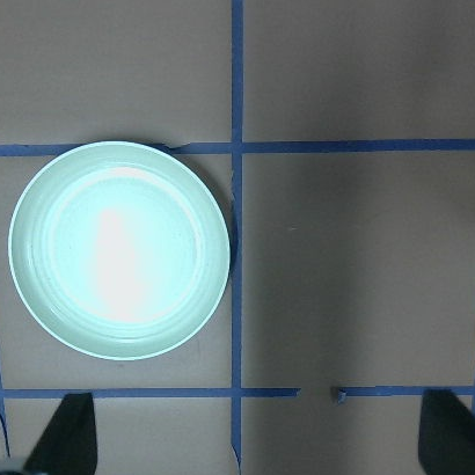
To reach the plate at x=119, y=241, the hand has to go left.
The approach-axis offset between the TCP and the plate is 13.3 inches.
